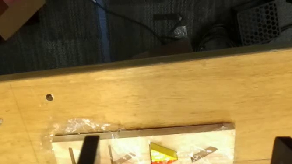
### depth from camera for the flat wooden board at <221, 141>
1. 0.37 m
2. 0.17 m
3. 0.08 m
1

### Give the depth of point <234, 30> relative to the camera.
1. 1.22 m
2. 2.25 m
1

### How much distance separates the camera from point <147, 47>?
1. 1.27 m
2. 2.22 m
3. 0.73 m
1

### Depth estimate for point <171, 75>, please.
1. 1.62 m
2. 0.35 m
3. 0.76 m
2

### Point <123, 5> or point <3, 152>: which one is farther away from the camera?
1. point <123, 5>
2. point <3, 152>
1

